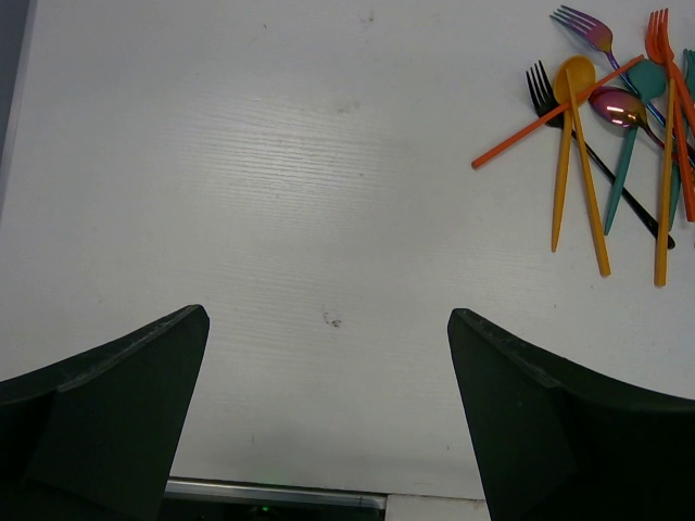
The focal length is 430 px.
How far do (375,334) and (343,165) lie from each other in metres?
0.148

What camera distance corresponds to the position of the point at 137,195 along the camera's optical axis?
0.354 m

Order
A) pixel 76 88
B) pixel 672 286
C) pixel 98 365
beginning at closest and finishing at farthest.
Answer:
pixel 98 365 → pixel 76 88 → pixel 672 286

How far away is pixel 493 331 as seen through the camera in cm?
11.6

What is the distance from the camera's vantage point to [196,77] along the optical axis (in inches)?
14.30

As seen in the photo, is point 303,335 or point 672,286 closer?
point 303,335

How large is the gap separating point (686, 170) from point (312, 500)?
17.36 inches

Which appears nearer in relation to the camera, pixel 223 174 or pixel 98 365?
pixel 98 365

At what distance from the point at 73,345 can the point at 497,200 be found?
0.380 metres

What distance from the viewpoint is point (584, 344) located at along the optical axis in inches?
14.62

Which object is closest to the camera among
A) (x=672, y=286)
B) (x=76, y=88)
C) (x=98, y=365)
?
(x=98, y=365)

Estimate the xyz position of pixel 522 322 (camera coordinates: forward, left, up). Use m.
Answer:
(0.369, -0.158, -0.048)

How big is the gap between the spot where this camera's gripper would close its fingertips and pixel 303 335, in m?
0.213

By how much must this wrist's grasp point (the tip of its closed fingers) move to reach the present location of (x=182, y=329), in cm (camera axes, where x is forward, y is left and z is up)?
(-2.2, 4.3, -0.2)

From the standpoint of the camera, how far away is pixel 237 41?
36.7cm

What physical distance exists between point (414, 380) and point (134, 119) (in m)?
0.325

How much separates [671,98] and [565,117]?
10.3 centimetres

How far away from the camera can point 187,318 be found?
13.1 cm

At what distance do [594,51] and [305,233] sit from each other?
1.039 feet

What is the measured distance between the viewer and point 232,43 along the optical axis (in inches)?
14.45

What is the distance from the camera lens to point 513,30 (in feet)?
1.261

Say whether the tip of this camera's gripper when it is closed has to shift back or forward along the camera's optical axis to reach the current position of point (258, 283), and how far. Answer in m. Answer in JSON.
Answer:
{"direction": "forward", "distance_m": 0.207}

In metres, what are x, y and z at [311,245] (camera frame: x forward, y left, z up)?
(0.361, 0.027, 0.018)

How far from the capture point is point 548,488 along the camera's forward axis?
0.079m

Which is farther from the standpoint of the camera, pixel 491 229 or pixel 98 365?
pixel 491 229

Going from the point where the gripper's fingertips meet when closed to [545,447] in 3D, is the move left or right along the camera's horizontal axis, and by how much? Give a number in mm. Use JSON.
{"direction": "right", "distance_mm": 44}

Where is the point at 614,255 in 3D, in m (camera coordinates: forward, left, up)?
(0.378, -0.244, 0.011)
